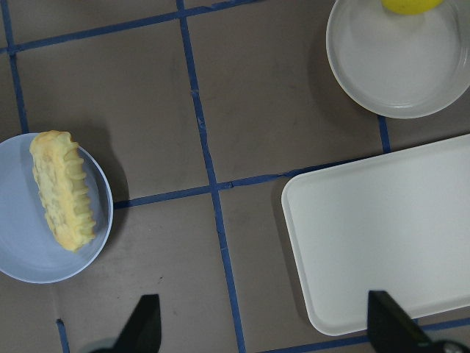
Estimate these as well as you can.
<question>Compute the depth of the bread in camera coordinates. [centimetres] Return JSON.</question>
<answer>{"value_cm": 41}</answer>
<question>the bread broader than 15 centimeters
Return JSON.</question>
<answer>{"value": false}</answer>
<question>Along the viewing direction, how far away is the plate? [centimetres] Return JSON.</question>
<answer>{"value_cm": 48}</answer>
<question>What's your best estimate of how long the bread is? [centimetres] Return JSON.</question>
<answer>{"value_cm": 15}</answer>
